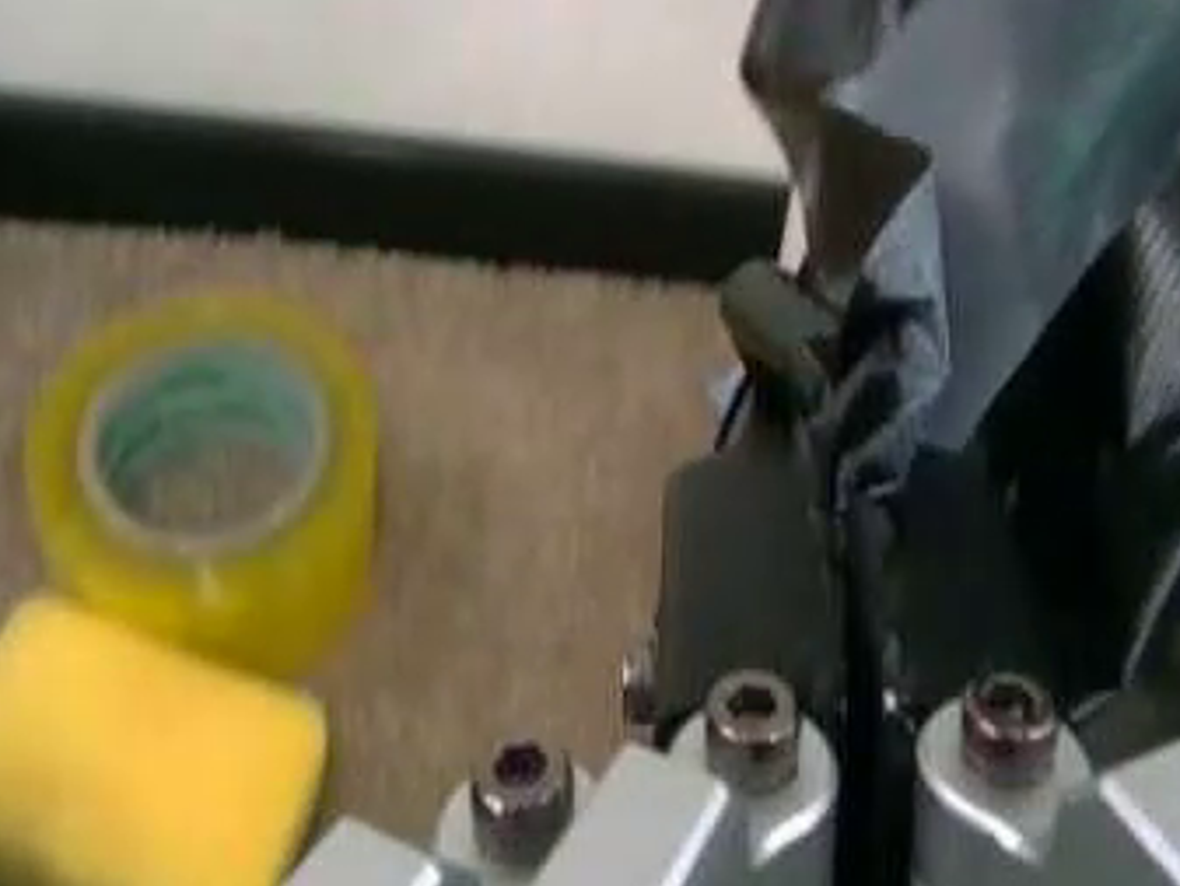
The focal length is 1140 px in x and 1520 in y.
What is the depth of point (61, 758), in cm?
35.4
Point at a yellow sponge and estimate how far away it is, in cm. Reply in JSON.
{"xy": [134, 775], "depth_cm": 35.6}
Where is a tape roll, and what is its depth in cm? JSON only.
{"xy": [190, 379], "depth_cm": 44.8}
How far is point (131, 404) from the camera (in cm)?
43.2
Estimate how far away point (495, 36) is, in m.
0.501
